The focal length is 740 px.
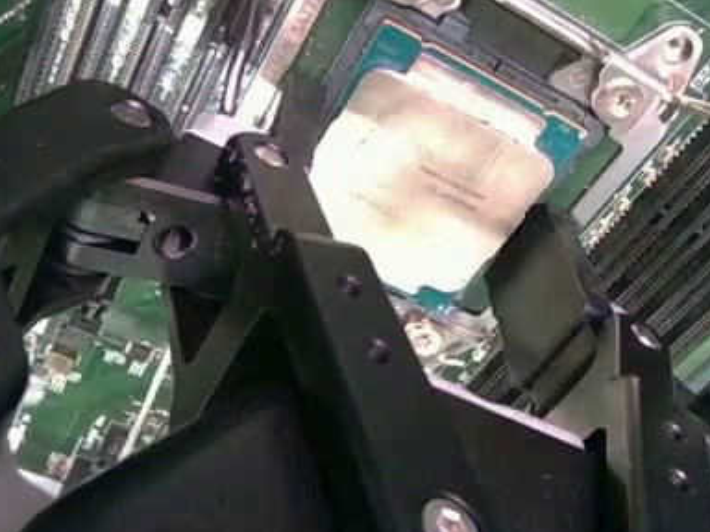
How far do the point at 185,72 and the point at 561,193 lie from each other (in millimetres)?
80

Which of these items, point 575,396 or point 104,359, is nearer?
point 575,396

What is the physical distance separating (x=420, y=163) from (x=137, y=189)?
0.060m

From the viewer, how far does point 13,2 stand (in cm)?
11.3

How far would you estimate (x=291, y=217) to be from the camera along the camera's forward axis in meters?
0.103

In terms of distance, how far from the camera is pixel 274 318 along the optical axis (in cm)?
9.4

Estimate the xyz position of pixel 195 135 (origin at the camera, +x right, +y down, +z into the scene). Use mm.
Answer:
(-26, -22, 121)

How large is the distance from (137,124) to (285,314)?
3.8 cm

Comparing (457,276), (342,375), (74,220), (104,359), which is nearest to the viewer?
(342,375)

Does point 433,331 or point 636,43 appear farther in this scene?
point 433,331

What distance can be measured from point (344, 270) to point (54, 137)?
4.1 cm

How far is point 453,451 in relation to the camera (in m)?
0.073

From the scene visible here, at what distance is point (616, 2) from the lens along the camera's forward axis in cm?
12.7

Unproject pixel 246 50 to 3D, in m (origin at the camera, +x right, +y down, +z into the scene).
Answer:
(-0.020, -0.040, 0.135)

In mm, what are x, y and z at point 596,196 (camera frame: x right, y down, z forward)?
(50, -15, 151)

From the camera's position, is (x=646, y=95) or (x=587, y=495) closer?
(x=587, y=495)

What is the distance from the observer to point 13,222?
79 millimetres

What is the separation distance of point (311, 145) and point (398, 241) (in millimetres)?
28

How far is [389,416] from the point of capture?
0.073 metres

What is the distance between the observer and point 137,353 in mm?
188

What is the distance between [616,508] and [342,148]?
8.2 cm

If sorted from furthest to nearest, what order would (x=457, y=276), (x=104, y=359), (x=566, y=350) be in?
(x=104, y=359) → (x=457, y=276) → (x=566, y=350)

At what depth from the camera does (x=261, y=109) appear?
5.61 inches
